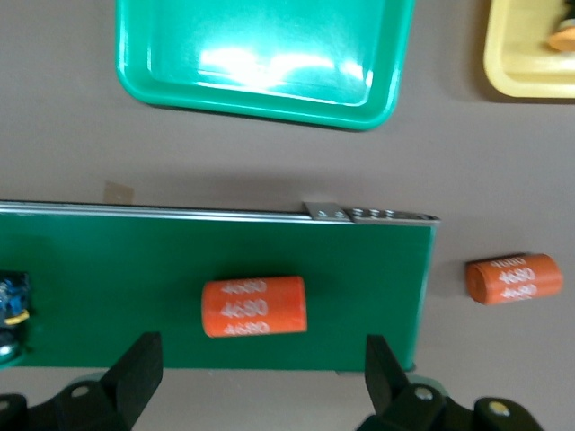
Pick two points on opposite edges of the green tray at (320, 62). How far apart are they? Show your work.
Physical span ≈ 25.2 cm
Edges: (117, 64), (402, 64)
Span in the image = 402 − 117 = 285 px
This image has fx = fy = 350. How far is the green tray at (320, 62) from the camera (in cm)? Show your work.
Distance = focal length × physical span ÷ span in the image = 350 × 25.2 ÷ 285 = 30.9 cm
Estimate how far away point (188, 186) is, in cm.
35.4
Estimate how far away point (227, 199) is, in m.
0.36
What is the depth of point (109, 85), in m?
0.33
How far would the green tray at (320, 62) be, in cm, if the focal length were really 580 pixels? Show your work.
Distance = focal length × physical span ÷ span in the image = 580 × 25.2 ÷ 285 = 51.3 cm
